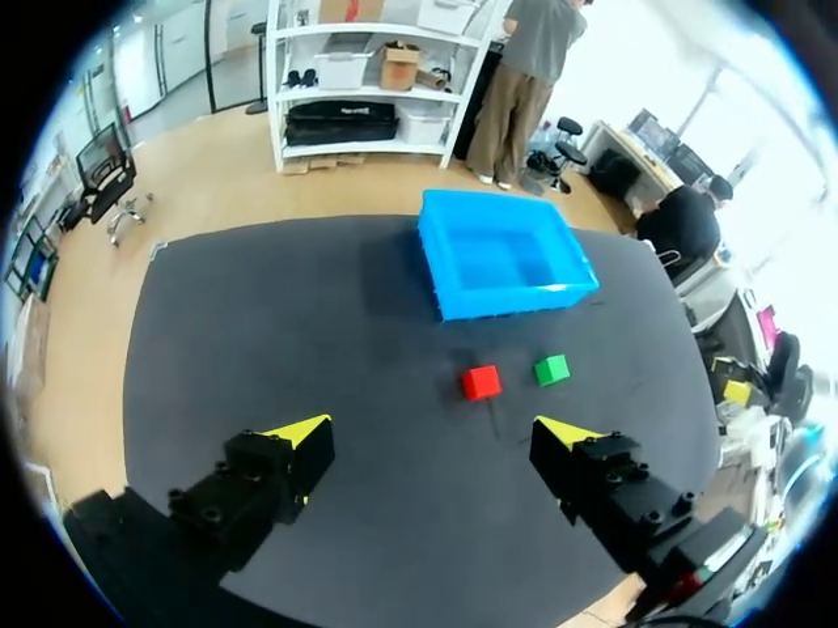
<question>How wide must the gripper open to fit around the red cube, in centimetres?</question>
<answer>4.1cm</answer>
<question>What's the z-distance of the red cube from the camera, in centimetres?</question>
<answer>28.0cm</answer>
